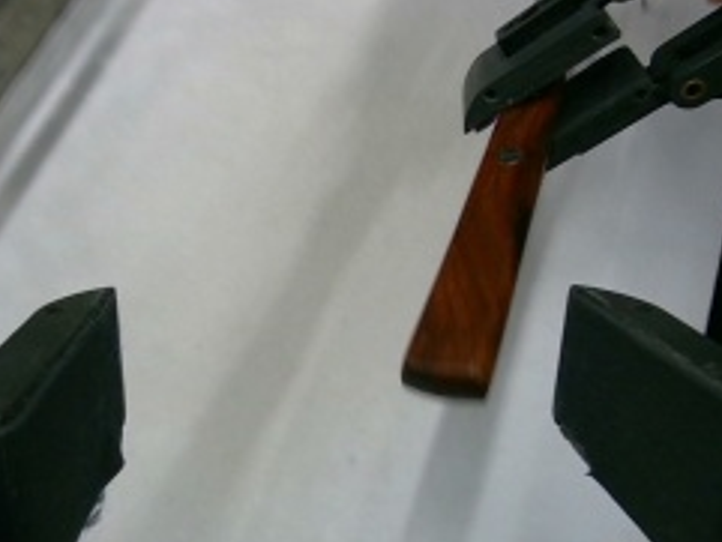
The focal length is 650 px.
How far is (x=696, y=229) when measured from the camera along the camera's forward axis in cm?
23.1

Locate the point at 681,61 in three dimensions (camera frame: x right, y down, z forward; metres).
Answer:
(0.074, -0.049, 0.161)

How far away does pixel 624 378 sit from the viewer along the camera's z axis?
90 mm

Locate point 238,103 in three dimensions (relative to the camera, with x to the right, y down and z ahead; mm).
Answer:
(-44, -59, 227)

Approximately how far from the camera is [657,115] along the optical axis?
247 mm

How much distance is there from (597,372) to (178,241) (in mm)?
145

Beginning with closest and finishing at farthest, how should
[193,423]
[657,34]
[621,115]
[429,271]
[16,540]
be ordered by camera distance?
[16,540] → [621,115] → [193,423] → [429,271] → [657,34]

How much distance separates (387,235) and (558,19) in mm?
82

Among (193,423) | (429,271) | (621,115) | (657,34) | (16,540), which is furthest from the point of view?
(657,34)

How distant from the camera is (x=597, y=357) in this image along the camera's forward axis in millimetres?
96

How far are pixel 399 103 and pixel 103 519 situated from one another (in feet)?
0.546

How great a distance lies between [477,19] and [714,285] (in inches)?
4.97

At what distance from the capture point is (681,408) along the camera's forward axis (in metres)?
0.080

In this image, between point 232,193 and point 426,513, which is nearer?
point 426,513

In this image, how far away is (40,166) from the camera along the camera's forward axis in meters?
0.208

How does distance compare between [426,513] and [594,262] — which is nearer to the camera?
[426,513]

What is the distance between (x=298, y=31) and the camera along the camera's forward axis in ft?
0.792

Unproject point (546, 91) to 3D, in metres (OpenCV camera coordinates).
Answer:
(0.046, -0.046, 0.171)

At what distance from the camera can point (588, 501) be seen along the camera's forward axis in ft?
0.633

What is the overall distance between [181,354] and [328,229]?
2.45 inches

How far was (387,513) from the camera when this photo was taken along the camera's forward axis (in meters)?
0.184

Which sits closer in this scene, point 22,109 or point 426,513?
point 426,513

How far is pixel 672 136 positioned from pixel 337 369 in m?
0.149
